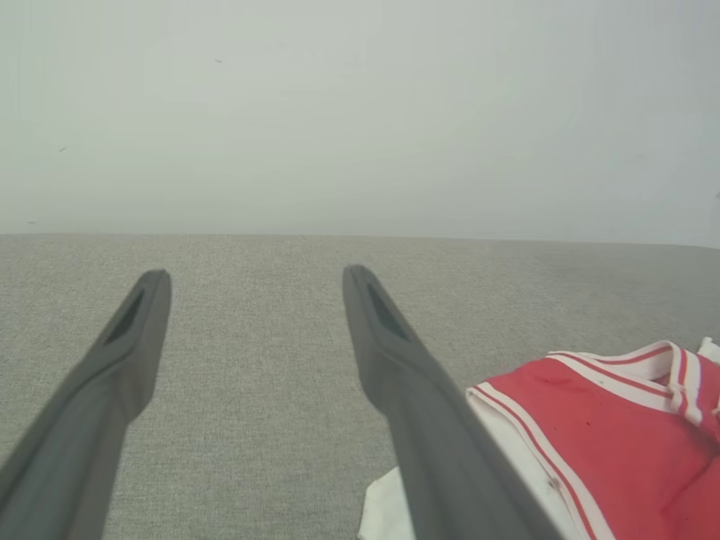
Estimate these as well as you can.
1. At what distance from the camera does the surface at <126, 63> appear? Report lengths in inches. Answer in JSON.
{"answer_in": 18.7}
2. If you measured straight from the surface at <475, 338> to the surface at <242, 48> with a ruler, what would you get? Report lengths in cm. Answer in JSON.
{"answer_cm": 41.8}
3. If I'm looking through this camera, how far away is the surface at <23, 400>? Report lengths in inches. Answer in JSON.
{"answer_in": 9.1}
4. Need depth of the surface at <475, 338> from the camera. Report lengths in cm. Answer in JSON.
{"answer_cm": 35.7}
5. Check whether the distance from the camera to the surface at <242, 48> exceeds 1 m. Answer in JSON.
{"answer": false}
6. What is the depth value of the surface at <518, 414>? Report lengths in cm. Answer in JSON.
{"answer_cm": 28.6}
